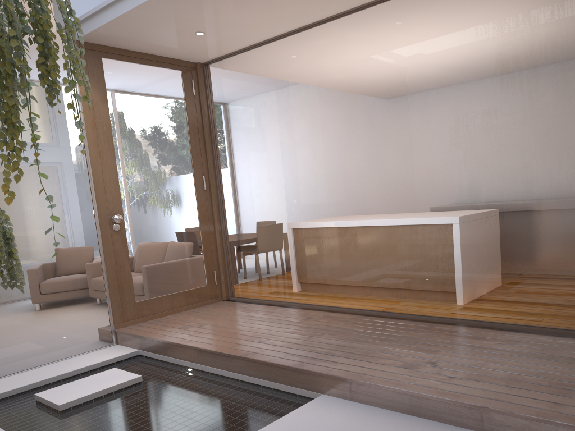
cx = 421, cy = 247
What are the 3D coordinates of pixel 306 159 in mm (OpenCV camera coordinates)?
(-1028, -785, 4192)

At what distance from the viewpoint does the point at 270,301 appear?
4.73m

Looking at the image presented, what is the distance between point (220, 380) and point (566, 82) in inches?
118

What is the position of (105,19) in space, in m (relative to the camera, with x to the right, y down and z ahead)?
(-2.42, -1.73, 3.59)

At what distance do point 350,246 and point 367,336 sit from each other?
939 millimetres

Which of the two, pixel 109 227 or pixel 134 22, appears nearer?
pixel 134 22

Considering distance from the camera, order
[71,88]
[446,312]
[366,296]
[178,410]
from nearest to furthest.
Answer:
1. [71,88]
2. [178,410]
3. [446,312]
4. [366,296]

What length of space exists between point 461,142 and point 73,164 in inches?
126

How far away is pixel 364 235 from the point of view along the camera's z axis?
3.95 m

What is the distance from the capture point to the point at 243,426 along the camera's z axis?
2586mm

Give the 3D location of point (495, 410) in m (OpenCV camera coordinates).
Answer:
(0.36, 0.75, 2.16)

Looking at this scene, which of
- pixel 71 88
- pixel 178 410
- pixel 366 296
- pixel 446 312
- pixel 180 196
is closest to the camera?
pixel 71 88

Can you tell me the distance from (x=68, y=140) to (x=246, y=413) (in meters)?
2.88

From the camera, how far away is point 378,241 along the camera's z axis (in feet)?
12.7

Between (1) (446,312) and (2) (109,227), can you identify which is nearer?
(1) (446,312)

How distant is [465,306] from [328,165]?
1.71 metres

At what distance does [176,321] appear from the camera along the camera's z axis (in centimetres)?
431

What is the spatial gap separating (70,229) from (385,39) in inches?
117

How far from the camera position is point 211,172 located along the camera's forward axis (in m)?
4.89

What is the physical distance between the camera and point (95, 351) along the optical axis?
4040 mm

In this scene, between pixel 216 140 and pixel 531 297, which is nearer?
pixel 531 297

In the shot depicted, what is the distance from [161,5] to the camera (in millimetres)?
3368

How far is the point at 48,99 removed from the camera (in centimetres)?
141
